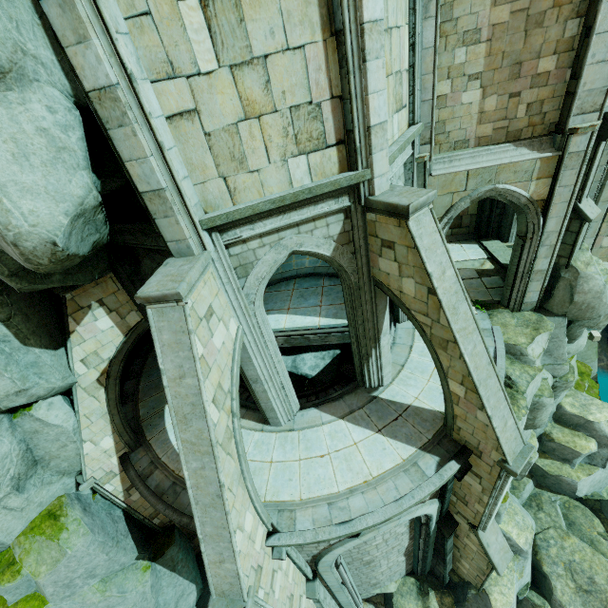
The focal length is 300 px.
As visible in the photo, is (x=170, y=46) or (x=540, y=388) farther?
(x=540, y=388)

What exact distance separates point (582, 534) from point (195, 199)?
21.9 metres

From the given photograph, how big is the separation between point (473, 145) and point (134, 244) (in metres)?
9.91

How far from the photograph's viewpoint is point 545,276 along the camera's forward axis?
10781 millimetres

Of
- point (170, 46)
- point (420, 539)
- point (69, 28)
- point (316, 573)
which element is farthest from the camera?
point (420, 539)

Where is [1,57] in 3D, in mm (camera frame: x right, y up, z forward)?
(-3557, 2898, 3574)

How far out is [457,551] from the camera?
1268 centimetres

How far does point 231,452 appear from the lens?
627 centimetres

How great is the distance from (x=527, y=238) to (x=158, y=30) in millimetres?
11313

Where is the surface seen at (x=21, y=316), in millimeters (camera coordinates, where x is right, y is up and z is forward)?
(-6602, -300, 7102)

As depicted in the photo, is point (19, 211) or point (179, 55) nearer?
point (19, 211)

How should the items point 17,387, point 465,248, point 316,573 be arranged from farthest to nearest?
point 465,248 > point 316,573 > point 17,387

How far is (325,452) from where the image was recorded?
9016 millimetres

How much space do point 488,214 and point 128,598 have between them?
2187 cm

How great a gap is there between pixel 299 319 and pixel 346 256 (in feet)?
23.6

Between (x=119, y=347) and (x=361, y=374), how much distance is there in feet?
24.8

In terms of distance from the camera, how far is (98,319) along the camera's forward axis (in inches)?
332

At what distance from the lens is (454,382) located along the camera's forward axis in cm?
731

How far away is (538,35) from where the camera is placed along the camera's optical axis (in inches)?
296

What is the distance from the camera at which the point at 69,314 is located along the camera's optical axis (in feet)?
26.1

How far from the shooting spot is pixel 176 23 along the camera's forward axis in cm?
443

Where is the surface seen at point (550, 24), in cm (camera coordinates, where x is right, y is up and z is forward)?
(597, 678, 736)

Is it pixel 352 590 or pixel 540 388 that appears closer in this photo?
pixel 540 388
